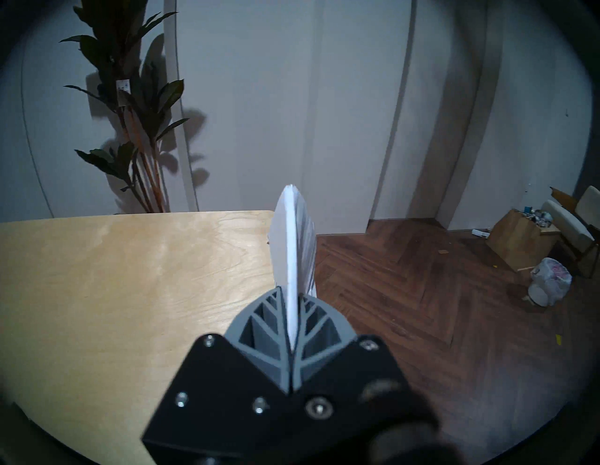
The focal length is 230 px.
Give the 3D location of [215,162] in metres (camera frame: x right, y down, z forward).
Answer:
(-0.539, -0.466, 1.524)

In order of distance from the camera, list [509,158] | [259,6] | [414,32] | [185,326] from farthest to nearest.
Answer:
1. [509,158]
2. [414,32]
3. [259,6]
4. [185,326]

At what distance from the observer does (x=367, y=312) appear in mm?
1160

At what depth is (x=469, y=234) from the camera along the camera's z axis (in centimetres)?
185.5

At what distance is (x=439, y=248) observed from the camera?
1652 mm

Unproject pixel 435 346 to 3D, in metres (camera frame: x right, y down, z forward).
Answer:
(0.674, 0.555, 0.995)

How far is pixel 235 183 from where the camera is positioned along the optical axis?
5.324 ft

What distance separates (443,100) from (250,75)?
135.2 cm

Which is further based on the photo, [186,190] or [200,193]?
[200,193]

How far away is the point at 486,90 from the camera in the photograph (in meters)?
1.335

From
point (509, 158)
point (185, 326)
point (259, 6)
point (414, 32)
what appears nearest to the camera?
point (185, 326)

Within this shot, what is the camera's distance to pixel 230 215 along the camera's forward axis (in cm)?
46.3

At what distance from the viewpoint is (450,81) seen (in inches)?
54.53

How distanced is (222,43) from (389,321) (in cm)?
176.3

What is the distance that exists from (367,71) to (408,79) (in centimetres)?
43.6

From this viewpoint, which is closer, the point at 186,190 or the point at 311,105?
the point at 311,105

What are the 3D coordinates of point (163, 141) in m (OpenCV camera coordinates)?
(-0.751, -0.510, 1.222)

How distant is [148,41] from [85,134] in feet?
2.230

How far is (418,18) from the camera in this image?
1141 millimetres

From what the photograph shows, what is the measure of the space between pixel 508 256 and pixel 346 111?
1.652 m

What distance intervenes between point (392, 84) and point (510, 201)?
1687mm

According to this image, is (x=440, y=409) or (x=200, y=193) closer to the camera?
(x=440, y=409)

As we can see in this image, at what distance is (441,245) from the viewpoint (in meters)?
1.694
